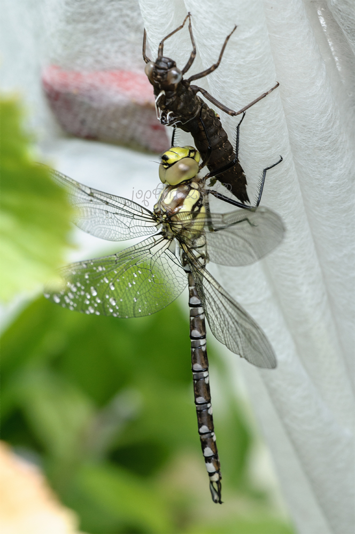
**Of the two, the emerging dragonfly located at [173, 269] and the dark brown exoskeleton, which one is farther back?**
The emerging dragonfly

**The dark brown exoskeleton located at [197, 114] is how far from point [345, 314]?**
5.3 centimetres

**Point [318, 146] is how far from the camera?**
13.2 centimetres

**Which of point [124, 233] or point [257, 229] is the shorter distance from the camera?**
Point [257, 229]

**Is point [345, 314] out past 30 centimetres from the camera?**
No

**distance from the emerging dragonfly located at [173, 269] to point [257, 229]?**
3.2 centimetres

